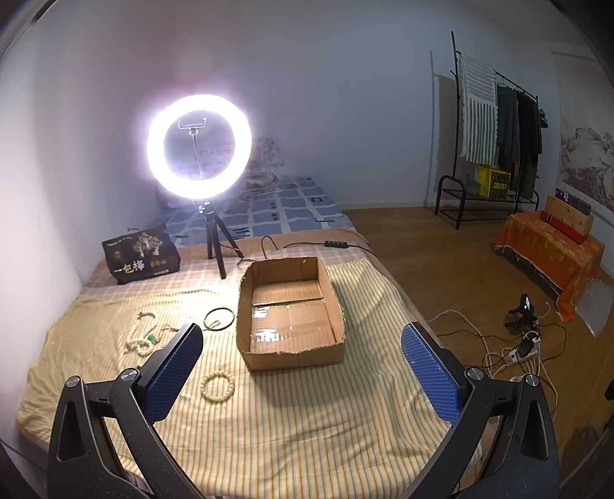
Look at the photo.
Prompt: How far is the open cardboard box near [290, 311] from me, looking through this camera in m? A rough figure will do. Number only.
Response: 0.5

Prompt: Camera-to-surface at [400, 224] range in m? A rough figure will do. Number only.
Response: 1.7

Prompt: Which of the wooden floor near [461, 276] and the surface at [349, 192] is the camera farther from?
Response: surface at [349, 192]

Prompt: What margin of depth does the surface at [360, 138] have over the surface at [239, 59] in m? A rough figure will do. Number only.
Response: 0.4

